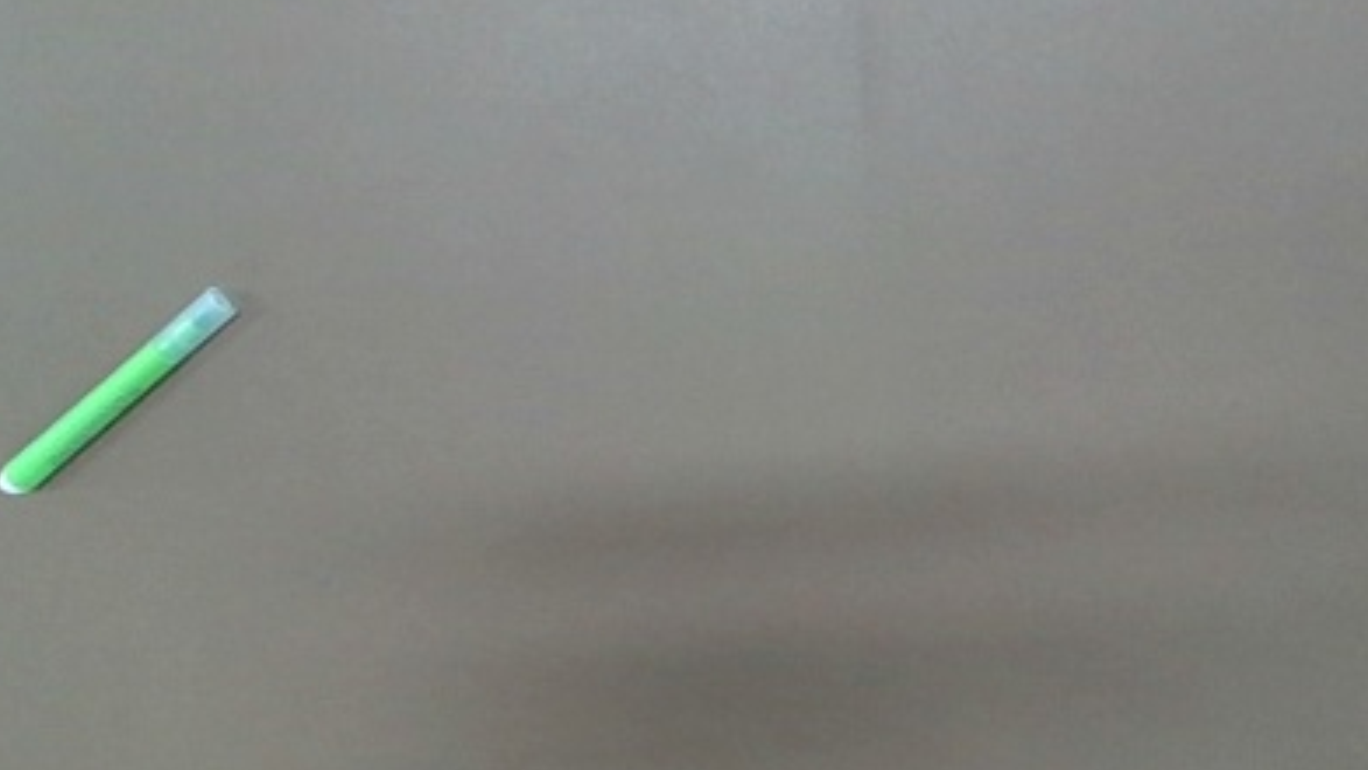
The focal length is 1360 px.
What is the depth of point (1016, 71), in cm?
57.5
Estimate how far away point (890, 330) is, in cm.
58.8
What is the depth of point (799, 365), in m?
0.591
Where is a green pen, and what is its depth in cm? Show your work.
Position in the image: (148, 365)
Edge pixels: (4, 491), (226, 298)
Size in pixels = sqrt((226 - 4)^2 + (491 - 298)^2) = 294 px
Real size ≈ 13.2 cm
Depth = focal length * real size / size in pixels = 1360 * 13.2 / 294 = 61.1 cm
